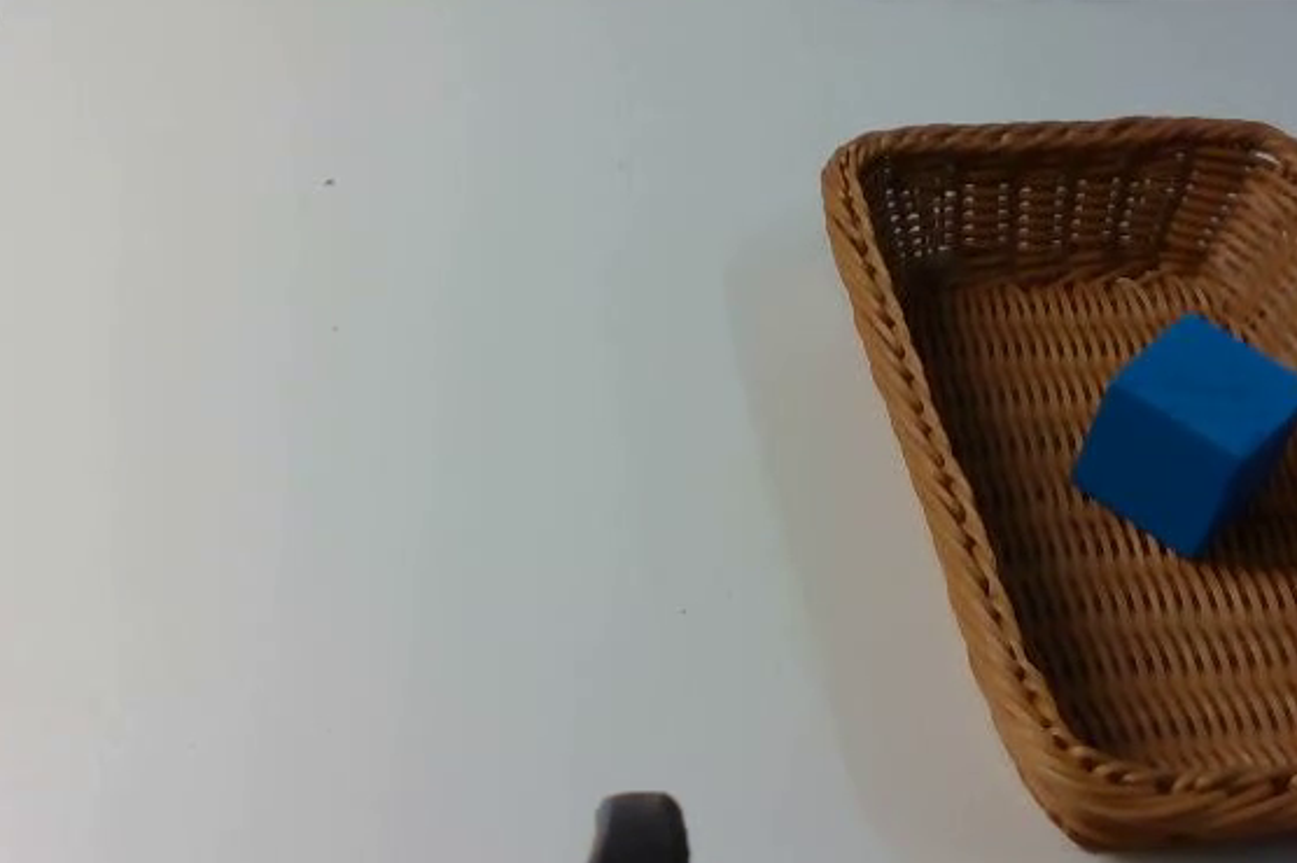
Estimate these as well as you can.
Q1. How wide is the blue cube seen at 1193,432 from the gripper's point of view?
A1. 2.4in or so.

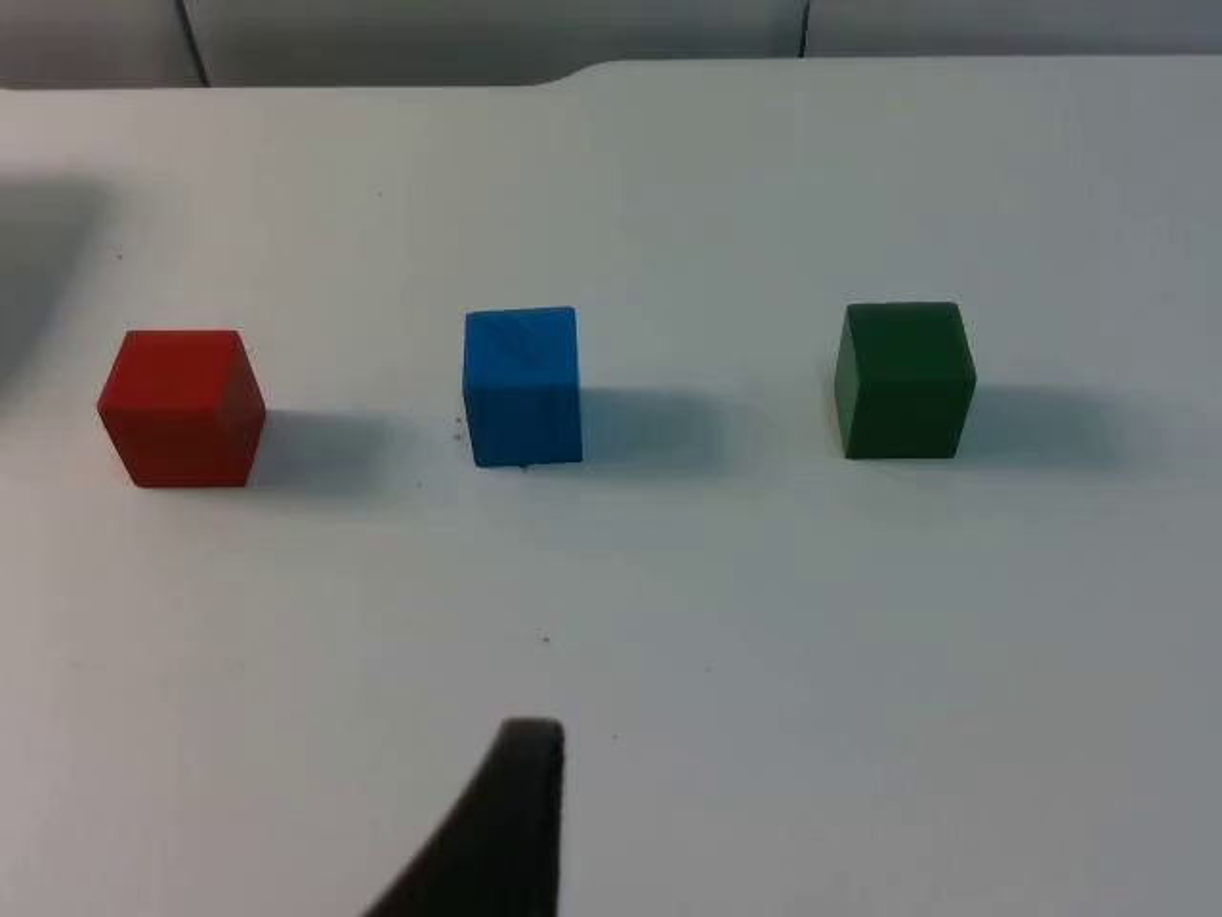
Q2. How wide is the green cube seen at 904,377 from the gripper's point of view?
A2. 2.5in or so.

